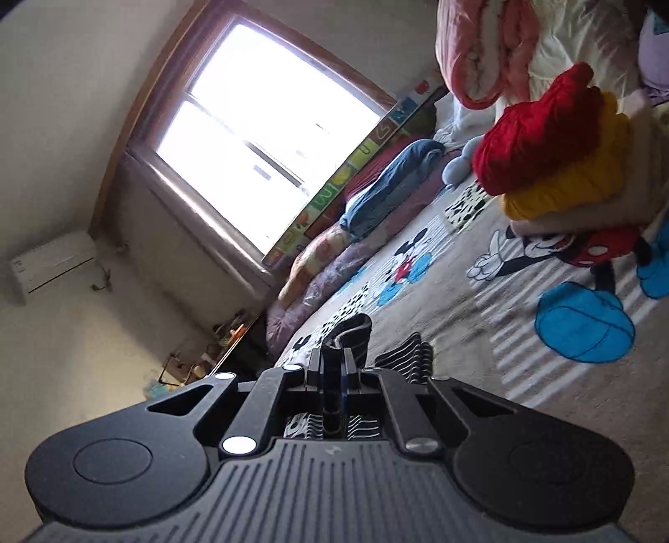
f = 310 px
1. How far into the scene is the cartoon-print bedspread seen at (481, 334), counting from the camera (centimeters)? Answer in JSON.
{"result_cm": 32.6}
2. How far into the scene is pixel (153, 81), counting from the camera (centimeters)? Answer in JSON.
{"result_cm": 147.8}
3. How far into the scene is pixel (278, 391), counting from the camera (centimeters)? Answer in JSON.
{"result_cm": 7.9}
